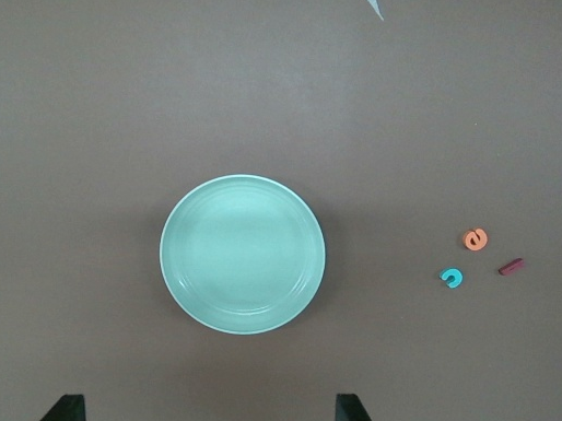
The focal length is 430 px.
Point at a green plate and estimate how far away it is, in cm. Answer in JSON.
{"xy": [241, 244], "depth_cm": 52.3}
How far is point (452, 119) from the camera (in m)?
0.479
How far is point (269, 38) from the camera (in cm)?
47.1
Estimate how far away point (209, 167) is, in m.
0.508
